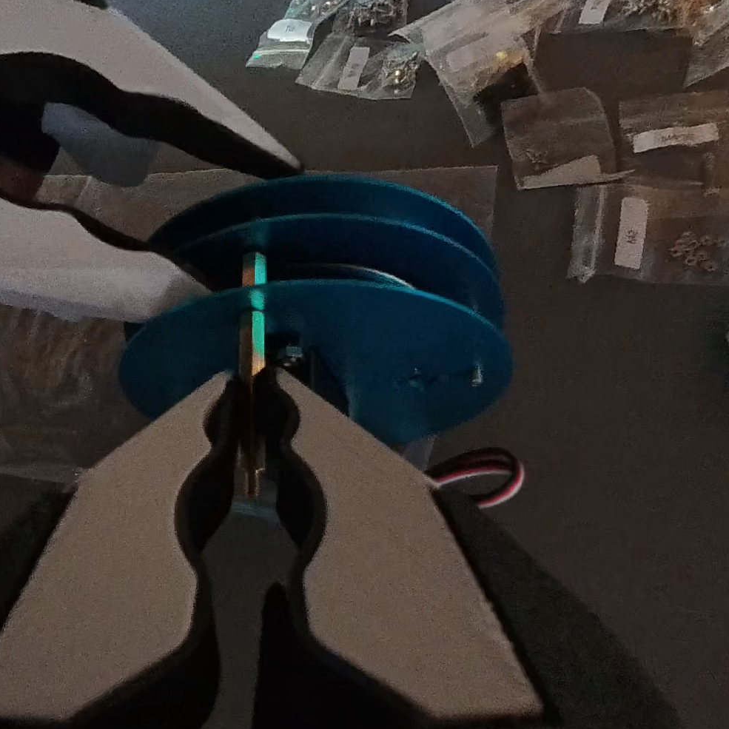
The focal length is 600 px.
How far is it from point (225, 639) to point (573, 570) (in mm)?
129

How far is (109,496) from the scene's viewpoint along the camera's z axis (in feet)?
0.282

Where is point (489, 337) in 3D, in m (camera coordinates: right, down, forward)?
(0.029, -0.005, 0.157)

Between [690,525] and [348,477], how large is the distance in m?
0.172

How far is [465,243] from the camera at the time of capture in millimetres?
172

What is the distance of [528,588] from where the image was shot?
0.080 m

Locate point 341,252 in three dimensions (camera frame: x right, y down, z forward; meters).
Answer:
(-0.007, -0.027, 0.155)

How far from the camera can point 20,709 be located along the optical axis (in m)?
0.054

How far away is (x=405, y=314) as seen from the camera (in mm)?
148

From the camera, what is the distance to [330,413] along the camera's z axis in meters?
0.114

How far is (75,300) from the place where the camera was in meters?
0.139

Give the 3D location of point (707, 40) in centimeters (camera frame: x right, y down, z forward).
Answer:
(14.3, -13.7, 31.0)

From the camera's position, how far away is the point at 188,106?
157mm

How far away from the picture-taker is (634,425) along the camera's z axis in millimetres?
240
